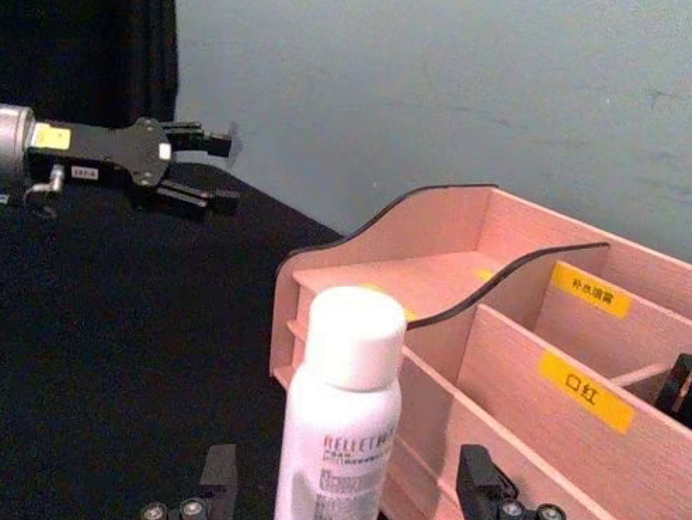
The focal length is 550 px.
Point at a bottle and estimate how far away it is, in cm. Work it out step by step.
Location: (333, 457)
Edges: (284, 432), (391, 444)
Size in the image = sqrt((391 - 284)^2 + (444 - 432)^2) = 108 px
Real size: about 4.2 cm
Distance from the camera = focal length * real size / size in the image = 550 * 4.2 / 108 = 21.4 cm
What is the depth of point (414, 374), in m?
0.276
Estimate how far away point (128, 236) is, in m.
0.611
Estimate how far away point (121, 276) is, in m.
0.523
